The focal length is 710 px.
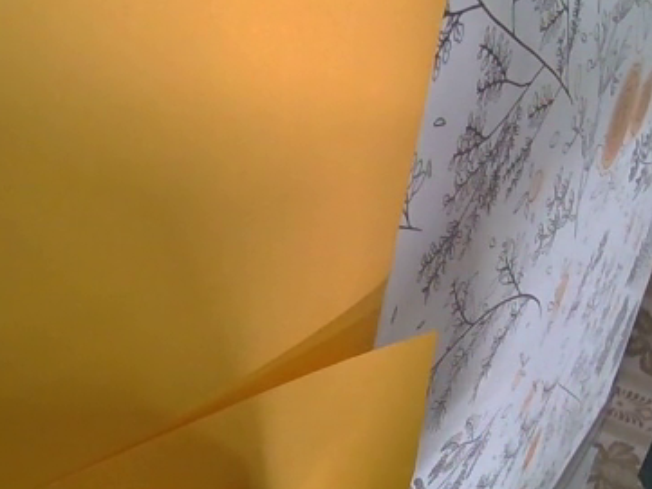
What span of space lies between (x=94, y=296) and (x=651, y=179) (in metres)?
0.393

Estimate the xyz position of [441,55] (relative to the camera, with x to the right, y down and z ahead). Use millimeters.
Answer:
(18, -30, 116)

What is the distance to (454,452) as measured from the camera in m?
0.208

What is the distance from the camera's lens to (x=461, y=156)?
137 millimetres

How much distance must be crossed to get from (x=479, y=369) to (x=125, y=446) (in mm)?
144

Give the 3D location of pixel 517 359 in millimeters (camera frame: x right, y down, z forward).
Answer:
(64, 39, 243)

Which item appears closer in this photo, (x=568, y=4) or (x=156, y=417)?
(x=156, y=417)

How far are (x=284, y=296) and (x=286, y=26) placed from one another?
0.035 meters

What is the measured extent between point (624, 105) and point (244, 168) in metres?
0.223

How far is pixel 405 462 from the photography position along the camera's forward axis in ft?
0.417

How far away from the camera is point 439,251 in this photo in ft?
0.471

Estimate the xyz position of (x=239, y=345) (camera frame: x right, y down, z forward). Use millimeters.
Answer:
(-11, 13, 89)

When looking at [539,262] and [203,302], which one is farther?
[539,262]

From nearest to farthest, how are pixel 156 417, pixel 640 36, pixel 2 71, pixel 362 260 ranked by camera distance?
1. pixel 2 71
2. pixel 156 417
3. pixel 362 260
4. pixel 640 36

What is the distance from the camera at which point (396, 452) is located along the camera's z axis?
12.3 centimetres

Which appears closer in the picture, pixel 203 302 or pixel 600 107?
pixel 203 302

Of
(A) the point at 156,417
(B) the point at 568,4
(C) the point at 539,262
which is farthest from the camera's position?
(C) the point at 539,262

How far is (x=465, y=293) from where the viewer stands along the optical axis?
0.550ft

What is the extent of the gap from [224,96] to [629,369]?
2.150ft

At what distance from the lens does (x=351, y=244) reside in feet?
0.355

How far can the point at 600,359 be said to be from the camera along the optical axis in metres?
0.477

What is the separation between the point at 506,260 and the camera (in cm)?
19.1

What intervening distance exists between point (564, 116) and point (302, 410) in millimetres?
132
